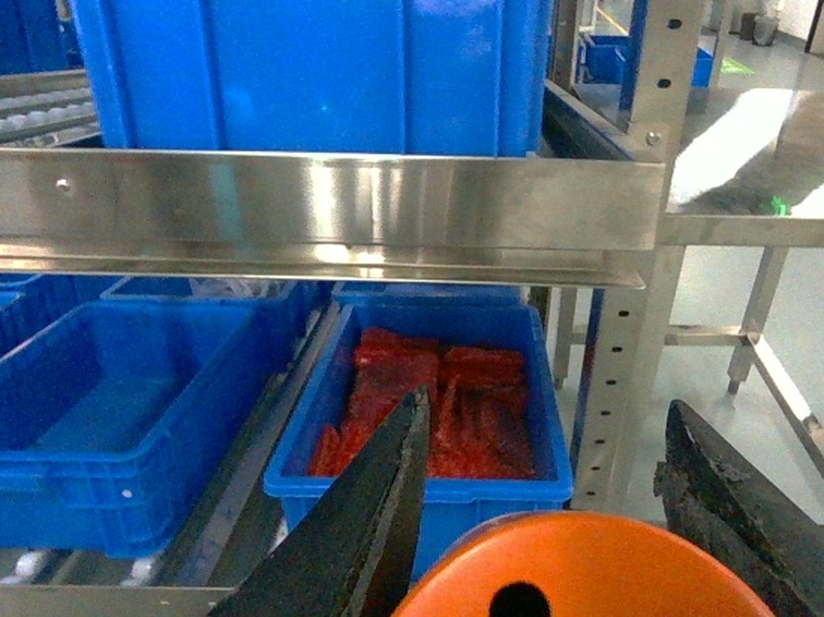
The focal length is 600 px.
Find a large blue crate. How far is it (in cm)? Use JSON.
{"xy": [339, 26], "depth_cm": 39.6}
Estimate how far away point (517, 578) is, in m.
0.06
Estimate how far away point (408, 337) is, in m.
1.08
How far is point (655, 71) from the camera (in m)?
0.52
